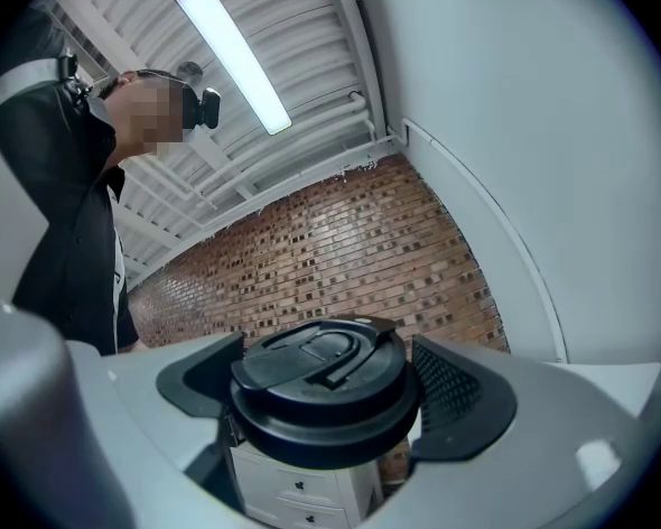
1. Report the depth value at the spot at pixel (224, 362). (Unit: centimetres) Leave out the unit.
7.7
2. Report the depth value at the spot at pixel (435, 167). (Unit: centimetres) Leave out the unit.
91.7
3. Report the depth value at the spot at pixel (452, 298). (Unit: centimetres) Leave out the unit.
83.1
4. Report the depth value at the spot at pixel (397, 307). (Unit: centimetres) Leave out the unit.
92.1
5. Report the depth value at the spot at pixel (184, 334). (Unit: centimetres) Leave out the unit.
142.1
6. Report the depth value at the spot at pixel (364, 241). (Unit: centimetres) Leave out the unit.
112.8
